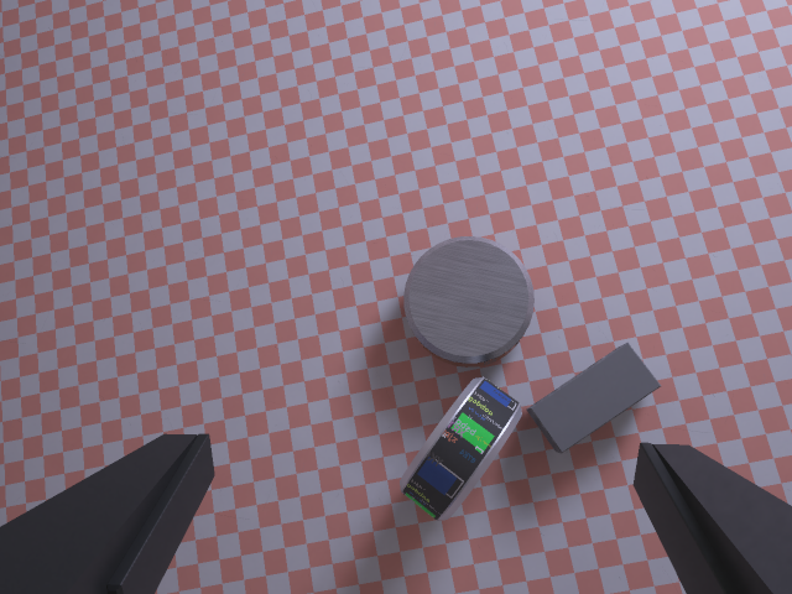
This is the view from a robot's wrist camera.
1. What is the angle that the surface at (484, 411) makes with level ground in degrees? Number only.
36
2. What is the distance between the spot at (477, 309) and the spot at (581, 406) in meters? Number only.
0.088
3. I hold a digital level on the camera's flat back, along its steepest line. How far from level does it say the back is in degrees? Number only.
14
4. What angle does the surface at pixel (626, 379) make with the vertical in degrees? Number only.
90
